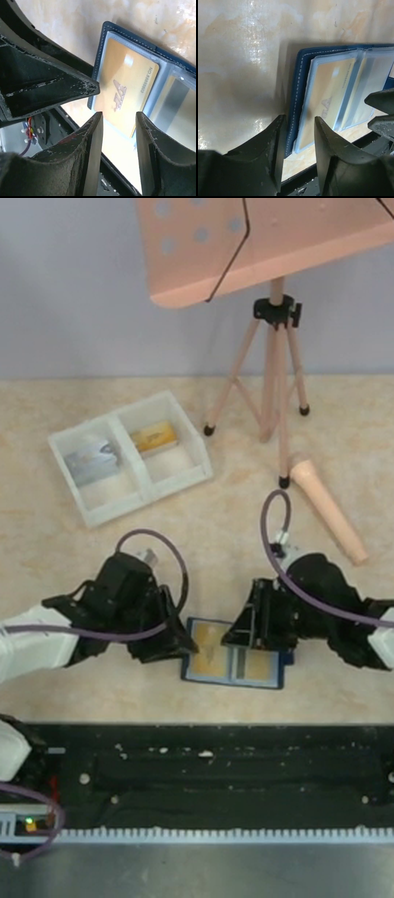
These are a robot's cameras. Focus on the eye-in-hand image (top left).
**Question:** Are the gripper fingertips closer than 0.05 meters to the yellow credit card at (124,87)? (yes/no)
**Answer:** Yes.

